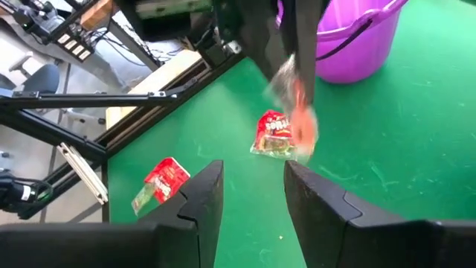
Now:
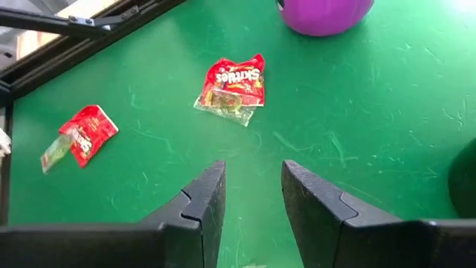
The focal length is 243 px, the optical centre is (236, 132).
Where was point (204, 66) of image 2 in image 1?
[253, 118]
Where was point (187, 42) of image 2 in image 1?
[237, 100]
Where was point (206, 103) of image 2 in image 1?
[260, 148]
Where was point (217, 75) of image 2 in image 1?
[266, 124]
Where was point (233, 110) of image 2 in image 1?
[283, 151]
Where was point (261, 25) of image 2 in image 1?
hidden
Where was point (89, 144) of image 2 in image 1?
[169, 189]
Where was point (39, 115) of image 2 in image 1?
[126, 169]
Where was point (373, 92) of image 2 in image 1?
[403, 124]
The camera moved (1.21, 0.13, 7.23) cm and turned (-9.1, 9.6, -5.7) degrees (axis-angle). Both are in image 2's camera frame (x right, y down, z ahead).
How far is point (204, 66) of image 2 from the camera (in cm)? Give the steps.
Match in image 1: (253, 118)
Lens distortion: small
Without the rotation = (253, 118) rotated by (9.1, -9.6, 5.7) degrees = (215, 78)
Disparity in y = 78 - 66 = 12 px
Pixels from centre = 78 - 132 = -54 px
Depth = (focal length * move down - pixels from centre * move ahead) / disparity = (243 * 0.13 - (-54) * 7.23) / 12 = (31.59 - (-390.42)) / 12 = 422.01 / 12 = 35.2 cm
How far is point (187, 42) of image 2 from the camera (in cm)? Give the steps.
Match in image 1: (237, 100)
Lens distortion: small
Without the rotation = (237, 100) rotated by (9.1, -9.6, 5.7) degrees = (201, 57)
Disparity in y = 57 - 42 = 15 px
Pixels from centre = 57 - 132 = -75 px
Depth = (focal length * move down - pixels from centre * move ahead) / disparity = (243 * 0.13 - (-75) * 7.23) / 15 = (31.59 - (-542.25)) / 15 = 573.84 / 15 = 38.3 cm
